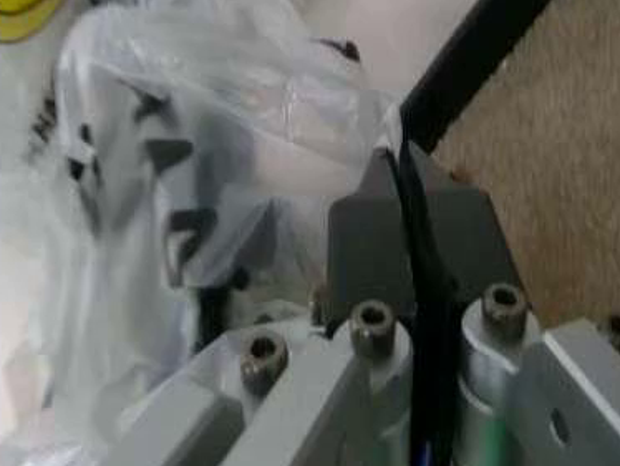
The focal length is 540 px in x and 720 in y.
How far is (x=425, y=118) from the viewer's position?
50.0 centimetres

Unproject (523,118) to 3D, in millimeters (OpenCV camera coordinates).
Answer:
(176, -71, 430)

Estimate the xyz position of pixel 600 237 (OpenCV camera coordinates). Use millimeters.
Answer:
(192, 3, 344)

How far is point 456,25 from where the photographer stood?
0.452 metres

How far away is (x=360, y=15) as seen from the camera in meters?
0.445

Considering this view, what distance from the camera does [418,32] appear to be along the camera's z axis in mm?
456

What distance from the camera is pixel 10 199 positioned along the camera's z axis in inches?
16.77

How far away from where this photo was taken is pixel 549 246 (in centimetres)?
37.7

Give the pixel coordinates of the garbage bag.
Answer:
(181,186)

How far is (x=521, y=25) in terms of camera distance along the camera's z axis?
1.453 feet

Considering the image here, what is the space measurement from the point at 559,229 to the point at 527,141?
7.0 centimetres

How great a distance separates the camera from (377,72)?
0.479 metres
